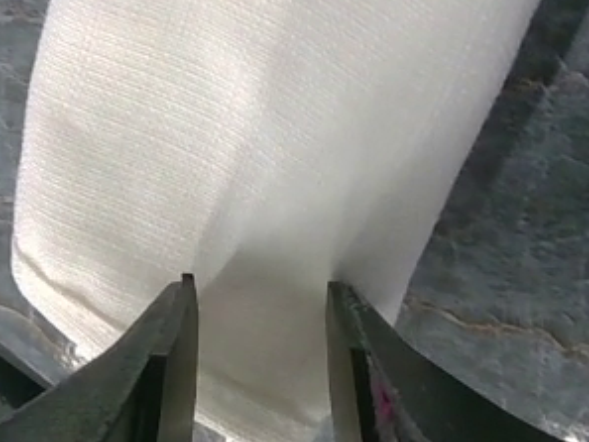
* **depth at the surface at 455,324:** 16.1 cm.
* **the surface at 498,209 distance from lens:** 14.6 cm.
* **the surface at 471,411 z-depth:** 8.8 cm.
